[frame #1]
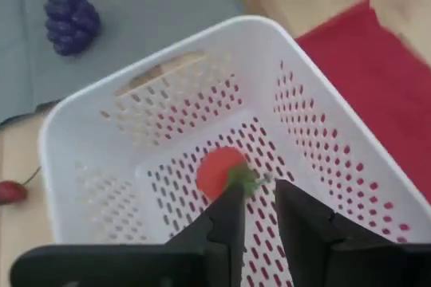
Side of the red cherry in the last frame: left.
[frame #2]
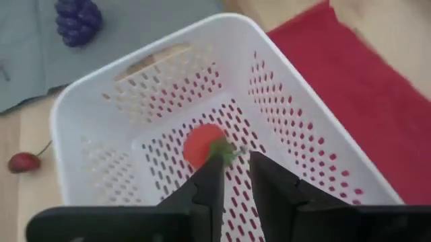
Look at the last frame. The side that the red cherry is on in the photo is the left.
